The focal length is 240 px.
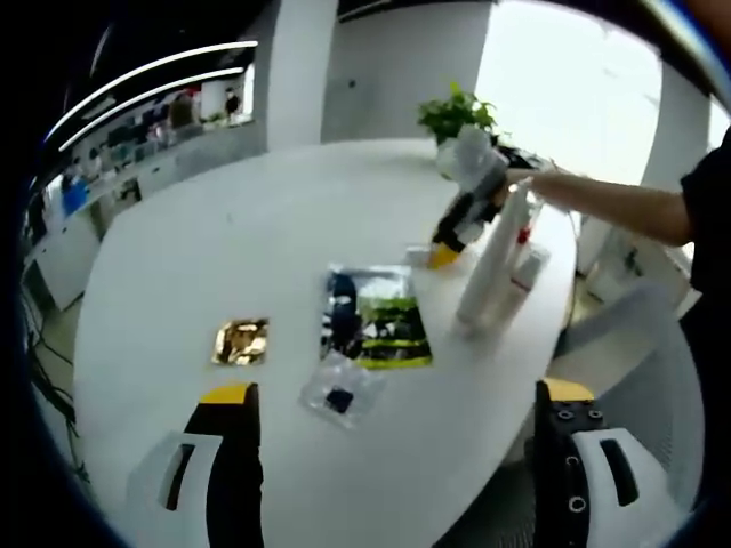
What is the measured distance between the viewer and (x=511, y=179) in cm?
26.1

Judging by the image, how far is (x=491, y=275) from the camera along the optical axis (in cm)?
20.5

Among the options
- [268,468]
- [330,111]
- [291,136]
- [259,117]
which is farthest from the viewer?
[330,111]

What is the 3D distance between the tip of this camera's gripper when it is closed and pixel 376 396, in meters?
0.10

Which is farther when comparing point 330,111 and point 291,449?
point 330,111

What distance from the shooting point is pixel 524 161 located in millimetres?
1062

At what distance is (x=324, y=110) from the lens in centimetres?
254.7

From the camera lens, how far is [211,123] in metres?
2.89

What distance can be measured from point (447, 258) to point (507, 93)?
220.9 centimetres

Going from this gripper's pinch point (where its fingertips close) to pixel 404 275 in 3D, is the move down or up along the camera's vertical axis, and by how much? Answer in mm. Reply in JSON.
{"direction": "up", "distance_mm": 58}

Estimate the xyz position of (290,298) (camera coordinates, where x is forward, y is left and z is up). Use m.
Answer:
(0.286, 0.123, -0.022)

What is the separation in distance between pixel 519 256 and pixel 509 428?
0.18 metres

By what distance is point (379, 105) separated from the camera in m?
2.26

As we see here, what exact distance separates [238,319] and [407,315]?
206 millimetres

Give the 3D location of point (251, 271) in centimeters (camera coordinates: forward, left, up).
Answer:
(31.3, 19.9, 1.5)

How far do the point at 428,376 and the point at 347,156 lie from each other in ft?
2.82

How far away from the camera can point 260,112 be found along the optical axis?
72.14 inches

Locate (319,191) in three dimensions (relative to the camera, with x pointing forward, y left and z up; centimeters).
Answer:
(54.8, 17.0, 22.0)

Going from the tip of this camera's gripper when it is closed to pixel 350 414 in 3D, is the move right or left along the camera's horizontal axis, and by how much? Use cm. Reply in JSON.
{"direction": "left", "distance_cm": 3.2}

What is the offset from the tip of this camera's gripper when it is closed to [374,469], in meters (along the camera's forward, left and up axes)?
(0.031, 0.010, -0.105)

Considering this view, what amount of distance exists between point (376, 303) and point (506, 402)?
19.0 centimetres

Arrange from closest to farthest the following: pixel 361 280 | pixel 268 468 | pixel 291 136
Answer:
pixel 268 468, pixel 361 280, pixel 291 136

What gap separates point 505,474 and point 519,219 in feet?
0.78

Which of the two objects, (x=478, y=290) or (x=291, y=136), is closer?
(x=478, y=290)

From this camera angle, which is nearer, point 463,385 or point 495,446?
point 495,446

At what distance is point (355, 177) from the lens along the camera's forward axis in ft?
2.12

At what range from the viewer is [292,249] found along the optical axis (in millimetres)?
361
